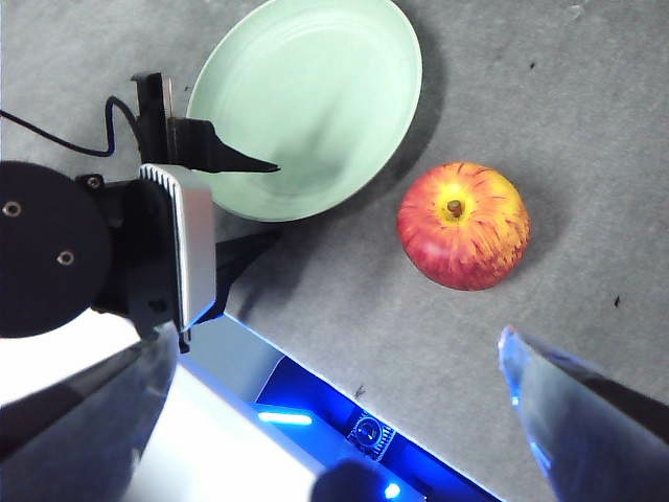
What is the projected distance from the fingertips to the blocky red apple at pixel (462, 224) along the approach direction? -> 0.122 metres
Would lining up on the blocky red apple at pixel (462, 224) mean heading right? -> yes
